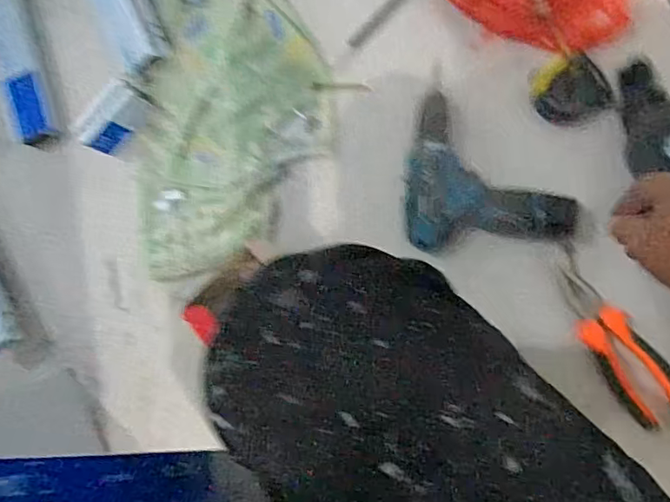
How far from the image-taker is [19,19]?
2.396 ft

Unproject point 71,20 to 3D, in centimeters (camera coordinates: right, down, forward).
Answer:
(-37.7, -33.1, 75.8)

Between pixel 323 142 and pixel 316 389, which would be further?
pixel 323 142

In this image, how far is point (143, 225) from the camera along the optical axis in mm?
713

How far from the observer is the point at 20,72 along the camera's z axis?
0.72 metres

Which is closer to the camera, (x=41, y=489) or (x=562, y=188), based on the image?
(x=41, y=489)

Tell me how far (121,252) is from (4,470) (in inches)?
20.74

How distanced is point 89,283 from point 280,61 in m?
0.40

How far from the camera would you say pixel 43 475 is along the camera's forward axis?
0.25 metres

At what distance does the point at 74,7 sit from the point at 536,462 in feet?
2.65

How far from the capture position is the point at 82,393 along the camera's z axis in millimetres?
754

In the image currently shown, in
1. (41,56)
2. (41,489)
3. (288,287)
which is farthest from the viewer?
(41,56)

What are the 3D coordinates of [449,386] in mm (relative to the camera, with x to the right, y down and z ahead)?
(73, 87, 355)

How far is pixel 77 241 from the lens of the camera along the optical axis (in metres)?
0.76

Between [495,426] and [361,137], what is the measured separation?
0.43 m

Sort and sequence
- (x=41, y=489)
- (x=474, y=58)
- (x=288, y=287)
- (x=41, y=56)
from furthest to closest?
(x=41, y=56), (x=474, y=58), (x=288, y=287), (x=41, y=489)

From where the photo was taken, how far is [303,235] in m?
0.69

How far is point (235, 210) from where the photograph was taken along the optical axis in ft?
2.29

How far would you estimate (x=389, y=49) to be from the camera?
689 millimetres

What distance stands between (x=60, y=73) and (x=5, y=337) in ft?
1.22

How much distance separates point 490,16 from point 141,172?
47.9 cm

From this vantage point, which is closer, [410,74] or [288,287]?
[288,287]

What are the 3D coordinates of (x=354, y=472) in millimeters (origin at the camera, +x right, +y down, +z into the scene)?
(12, 136, 342)
